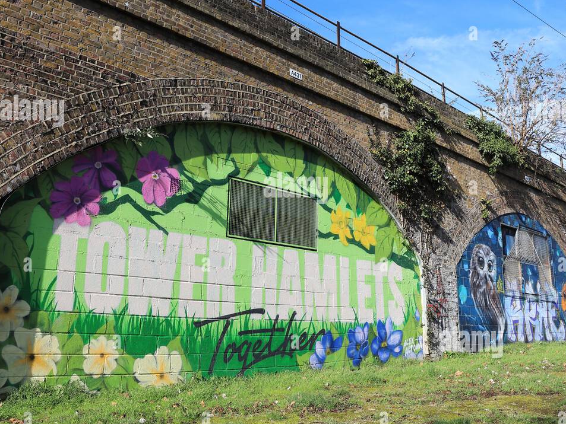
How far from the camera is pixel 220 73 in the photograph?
357 inches

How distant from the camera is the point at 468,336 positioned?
43.3ft

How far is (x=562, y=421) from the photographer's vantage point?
5.58m

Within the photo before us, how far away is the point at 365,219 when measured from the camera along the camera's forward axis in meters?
11.3

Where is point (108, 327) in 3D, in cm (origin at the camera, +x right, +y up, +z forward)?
(-240, -159, 730)

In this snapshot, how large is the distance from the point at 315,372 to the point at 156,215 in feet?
13.0

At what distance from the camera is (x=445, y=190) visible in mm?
13321

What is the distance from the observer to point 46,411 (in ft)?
19.9

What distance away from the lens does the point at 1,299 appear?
6489 mm

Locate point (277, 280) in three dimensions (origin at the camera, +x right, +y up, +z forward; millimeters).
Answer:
(-93, -1234, 9427)

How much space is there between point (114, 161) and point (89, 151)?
37cm

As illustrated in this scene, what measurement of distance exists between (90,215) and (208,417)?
3.23m

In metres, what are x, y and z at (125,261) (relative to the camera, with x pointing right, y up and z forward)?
(-2.27, -0.72, 7.62)

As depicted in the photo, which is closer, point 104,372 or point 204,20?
point 104,372

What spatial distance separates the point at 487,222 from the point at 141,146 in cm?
1058

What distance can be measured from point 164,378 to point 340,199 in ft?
16.8

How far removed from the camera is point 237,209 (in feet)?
29.8

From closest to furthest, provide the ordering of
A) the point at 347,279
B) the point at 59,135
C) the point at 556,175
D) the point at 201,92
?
the point at 59,135, the point at 201,92, the point at 347,279, the point at 556,175

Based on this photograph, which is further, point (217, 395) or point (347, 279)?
point (347, 279)

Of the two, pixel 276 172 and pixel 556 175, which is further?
pixel 556 175

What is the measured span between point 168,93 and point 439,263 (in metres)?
7.79

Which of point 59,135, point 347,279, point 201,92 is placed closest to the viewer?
point 59,135

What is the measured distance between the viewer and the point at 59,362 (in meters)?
6.79
